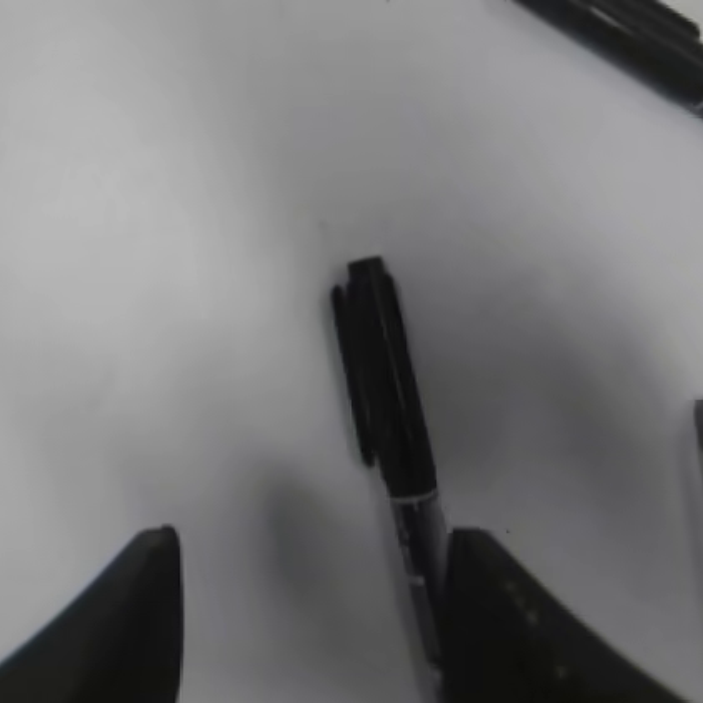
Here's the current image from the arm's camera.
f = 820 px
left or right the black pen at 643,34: right
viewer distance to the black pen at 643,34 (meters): 0.161
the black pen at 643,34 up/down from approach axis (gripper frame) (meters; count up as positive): 0.076
